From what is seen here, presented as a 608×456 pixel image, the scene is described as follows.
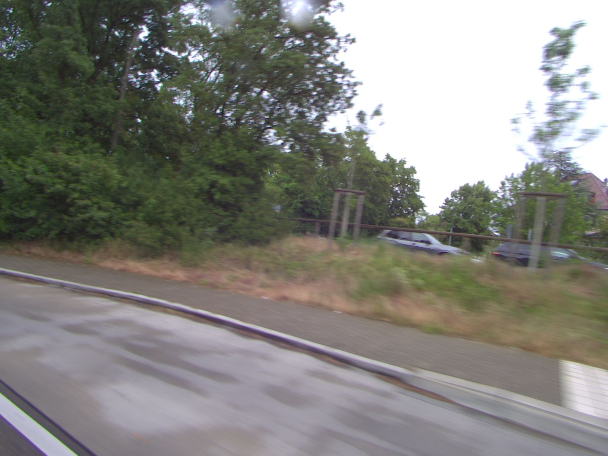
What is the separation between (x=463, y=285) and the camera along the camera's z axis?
8.69 meters

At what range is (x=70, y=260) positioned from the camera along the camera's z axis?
33.1ft

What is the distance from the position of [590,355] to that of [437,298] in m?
2.90

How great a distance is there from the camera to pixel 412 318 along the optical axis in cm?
726

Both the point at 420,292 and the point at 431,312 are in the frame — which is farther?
the point at 420,292

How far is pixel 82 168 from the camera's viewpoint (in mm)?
10624

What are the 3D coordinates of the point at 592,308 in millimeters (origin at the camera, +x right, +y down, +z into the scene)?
(5830, 1557, 7308)

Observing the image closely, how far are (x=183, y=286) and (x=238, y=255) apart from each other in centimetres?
269

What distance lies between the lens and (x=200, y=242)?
11.6 m

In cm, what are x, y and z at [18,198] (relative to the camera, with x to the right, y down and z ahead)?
(-761, -75, 1032)

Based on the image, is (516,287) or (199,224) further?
(199,224)

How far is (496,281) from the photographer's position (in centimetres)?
848

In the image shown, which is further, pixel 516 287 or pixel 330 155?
pixel 330 155

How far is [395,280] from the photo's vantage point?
8150 millimetres

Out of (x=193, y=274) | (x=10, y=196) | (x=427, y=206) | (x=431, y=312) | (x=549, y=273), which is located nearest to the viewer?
(x=431, y=312)

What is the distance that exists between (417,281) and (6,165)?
37.9ft

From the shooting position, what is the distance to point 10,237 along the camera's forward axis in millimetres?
11217

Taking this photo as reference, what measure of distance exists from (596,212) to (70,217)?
50.2 metres

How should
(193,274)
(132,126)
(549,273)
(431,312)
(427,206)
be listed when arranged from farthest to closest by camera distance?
(427,206), (132,126), (193,274), (549,273), (431,312)

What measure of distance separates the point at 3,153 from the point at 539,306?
1368 cm

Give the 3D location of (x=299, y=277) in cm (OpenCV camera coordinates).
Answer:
(-12, 123, 964)

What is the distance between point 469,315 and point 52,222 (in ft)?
36.3

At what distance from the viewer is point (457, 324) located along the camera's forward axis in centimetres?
705
